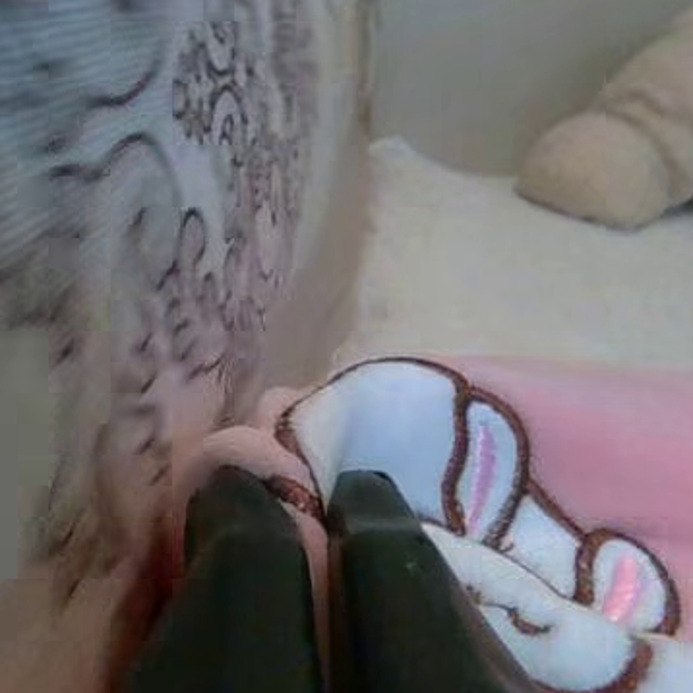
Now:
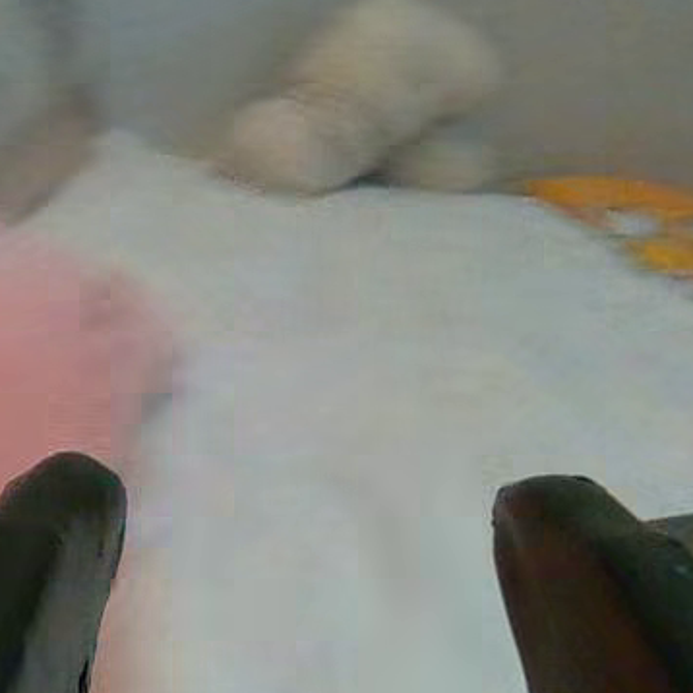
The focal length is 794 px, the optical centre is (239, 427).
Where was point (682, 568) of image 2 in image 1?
on the gripper
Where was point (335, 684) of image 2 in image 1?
out of view
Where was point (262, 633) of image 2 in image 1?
out of view
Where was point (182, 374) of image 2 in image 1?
hidden
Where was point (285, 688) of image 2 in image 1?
out of view
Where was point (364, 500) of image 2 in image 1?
out of view
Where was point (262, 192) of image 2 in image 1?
[585, 225]
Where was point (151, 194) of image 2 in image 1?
[475, 227]
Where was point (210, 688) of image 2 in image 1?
out of view
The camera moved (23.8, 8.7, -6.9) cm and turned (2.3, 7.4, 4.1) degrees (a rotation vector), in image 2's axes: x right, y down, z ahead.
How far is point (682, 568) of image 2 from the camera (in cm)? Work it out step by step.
Same point in image 1: it moves with the camera, so can't triangulate
Depth: about 7.3 cm
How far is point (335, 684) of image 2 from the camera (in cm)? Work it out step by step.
Same point in image 1: out of view, so can't triangulate
Depth: about 32.9 cm
